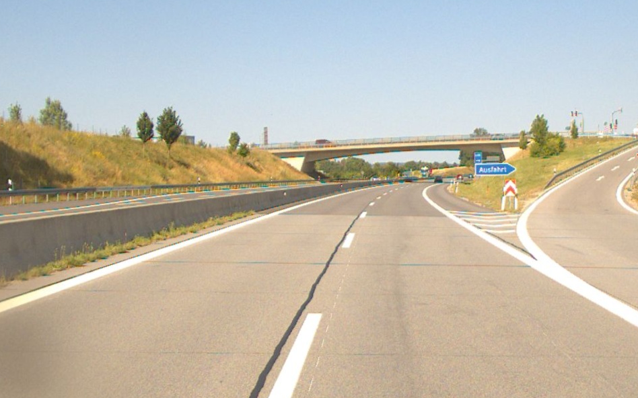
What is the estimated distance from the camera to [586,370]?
8641 mm

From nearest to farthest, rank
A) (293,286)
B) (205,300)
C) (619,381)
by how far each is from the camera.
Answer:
(619,381) → (205,300) → (293,286)

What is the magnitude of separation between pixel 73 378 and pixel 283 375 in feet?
5.14

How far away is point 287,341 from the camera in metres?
10.1

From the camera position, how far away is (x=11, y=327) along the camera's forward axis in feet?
36.6

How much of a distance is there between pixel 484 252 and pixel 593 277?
5.49m

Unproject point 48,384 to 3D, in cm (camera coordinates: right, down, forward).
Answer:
(-196, 129, 817)

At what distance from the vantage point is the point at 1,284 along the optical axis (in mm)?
14949

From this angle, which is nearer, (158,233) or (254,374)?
(254,374)

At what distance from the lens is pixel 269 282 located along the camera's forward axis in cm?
1592

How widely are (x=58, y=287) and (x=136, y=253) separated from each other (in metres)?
6.52

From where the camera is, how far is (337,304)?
1318cm

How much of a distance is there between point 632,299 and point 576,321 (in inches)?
97.0

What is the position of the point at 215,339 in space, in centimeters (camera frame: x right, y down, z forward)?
(-96, 125, 1025)

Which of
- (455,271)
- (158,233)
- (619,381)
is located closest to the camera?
(619,381)

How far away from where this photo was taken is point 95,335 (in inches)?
417

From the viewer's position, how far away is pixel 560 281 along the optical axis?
16.2 metres

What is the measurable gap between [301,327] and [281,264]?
24.4 ft

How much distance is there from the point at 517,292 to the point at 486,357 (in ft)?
17.3

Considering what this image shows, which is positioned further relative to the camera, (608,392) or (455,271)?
(455,271)

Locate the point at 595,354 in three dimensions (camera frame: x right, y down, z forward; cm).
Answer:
(242, 130, 937)

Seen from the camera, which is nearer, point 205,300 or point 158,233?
point 205,300

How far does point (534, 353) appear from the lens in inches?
372
